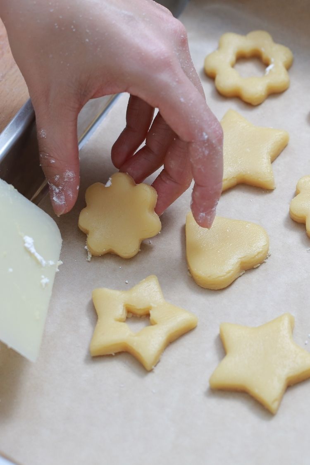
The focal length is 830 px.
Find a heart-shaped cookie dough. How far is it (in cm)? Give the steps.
Position in the image: (224, 250)
Opposite edges: (187, 259), (268, 239)
Span in the image = sqrt((268 - 187)**2 + (259 - 239)**2) = 83 px
True span ~ 4.5 cm
Distance from the camera = focal length * true span / span in the image = 830 * 4.5 / 83 = 45.0 cm
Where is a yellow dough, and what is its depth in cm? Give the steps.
Position in the image: (139, 307)
Opposite edges: (96, 323), (196, 320)
Span in the image = sqrt((196 - 96)**2 + (323 - 320)**2) = 100 px
True span ~ 5.1 cm
Distance from the camera = focal length * true span / span in the image = 830 * 5.1 / 100 = 42.3 cm
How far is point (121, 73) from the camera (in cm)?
40.7
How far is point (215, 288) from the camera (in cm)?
44.3
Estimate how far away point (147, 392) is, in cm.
40.9
